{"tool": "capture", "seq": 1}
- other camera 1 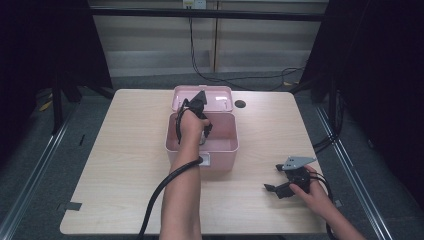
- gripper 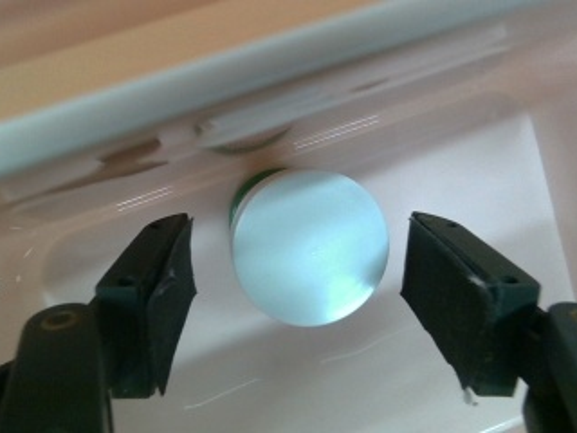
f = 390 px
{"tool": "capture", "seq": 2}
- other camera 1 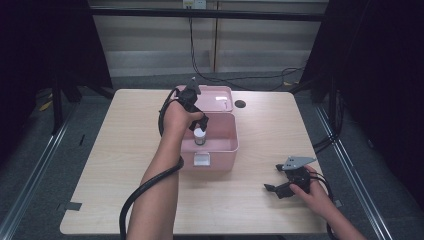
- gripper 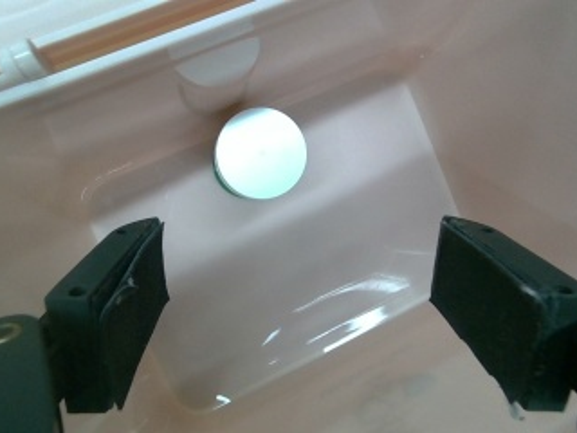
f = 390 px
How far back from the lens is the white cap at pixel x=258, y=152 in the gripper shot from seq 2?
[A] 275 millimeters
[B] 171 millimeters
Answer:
B
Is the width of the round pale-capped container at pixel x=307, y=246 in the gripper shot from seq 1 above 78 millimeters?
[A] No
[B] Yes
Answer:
A
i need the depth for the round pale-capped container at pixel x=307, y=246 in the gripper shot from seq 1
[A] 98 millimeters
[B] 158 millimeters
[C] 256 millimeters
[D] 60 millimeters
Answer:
A
